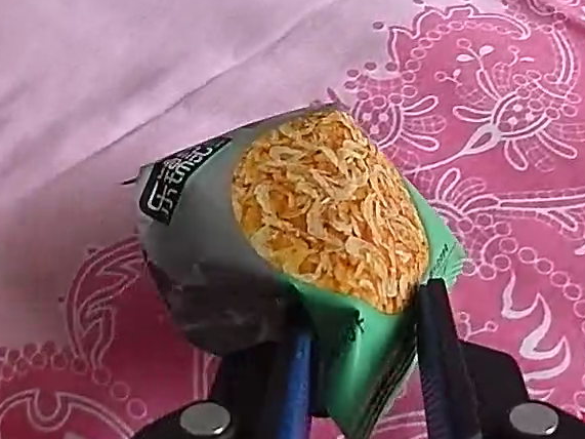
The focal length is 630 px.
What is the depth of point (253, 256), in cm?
10.3
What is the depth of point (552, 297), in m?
0.158
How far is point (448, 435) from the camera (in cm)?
7.6
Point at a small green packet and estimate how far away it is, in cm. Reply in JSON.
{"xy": [344, 232], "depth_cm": 10.8}
